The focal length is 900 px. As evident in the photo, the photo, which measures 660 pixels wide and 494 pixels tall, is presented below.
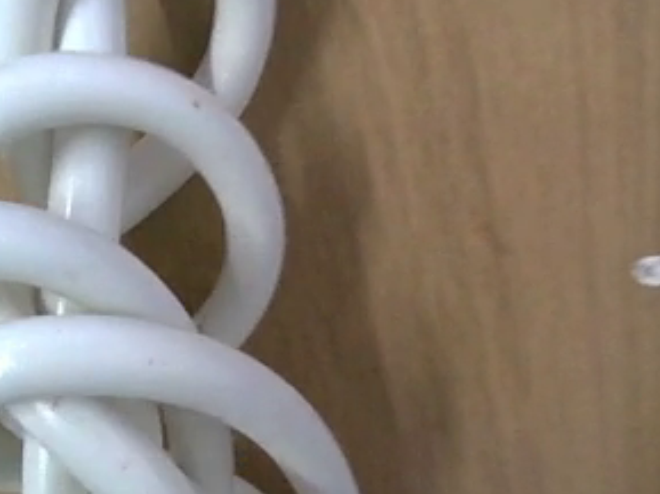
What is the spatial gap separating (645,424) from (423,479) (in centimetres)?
3.5

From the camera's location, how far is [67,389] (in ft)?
0.279

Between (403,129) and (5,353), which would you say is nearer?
(5,353)

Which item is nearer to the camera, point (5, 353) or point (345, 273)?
point (5, 353)

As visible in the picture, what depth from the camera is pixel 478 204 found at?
0.406ft

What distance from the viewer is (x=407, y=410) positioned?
129mm

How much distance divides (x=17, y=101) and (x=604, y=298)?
8.2 cm

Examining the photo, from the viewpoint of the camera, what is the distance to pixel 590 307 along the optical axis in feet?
0.418

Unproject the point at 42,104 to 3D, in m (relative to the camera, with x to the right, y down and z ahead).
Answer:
(-0.027, -0.013, 0.089)

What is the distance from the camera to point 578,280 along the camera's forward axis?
12.6cm

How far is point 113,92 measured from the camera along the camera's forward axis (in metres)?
0.090

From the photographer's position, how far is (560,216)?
12.5 cm

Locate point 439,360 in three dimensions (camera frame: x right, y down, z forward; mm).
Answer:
(16, 16, 128)

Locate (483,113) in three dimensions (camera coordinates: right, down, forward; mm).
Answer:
(21, -18, 121)

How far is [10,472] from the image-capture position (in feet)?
0.321

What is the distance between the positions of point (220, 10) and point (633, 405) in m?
0.081

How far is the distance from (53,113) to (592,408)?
3.38 inches

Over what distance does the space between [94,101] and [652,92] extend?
7.5 cm

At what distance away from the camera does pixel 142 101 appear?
9.1cm

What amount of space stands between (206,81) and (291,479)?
0.048 meters
